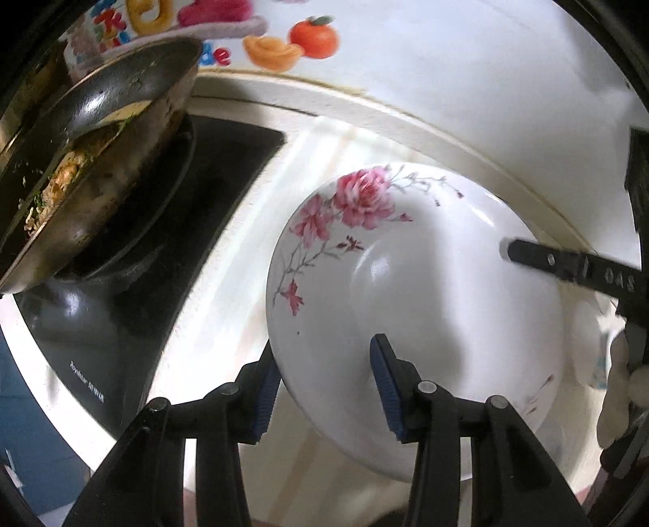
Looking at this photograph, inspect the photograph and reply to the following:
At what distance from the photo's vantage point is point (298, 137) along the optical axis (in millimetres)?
305

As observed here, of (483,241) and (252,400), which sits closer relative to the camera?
(252,400)

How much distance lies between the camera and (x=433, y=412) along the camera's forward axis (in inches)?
2.58

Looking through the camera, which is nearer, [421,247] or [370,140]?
[421,247]

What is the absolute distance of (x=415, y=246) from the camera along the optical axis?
188mm

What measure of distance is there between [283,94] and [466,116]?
0.892ft

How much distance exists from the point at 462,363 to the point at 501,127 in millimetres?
317

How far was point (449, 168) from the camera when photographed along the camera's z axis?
33.6cm

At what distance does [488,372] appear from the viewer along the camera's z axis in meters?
0.159

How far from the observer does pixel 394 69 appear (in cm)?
23.0

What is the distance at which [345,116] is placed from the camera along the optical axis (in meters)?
0.318

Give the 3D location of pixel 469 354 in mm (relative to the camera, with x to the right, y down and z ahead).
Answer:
(114, 62, 171)

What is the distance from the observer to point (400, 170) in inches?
6.64

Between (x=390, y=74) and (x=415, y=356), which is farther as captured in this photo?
(x=390, y=74)

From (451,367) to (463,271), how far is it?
7.9 cm

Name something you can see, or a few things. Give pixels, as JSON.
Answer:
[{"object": "black cooktop", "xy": [142, 283]}]

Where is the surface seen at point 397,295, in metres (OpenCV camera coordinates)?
(0.052, 0.014, 0.181)

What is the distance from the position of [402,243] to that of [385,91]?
0.245 metres
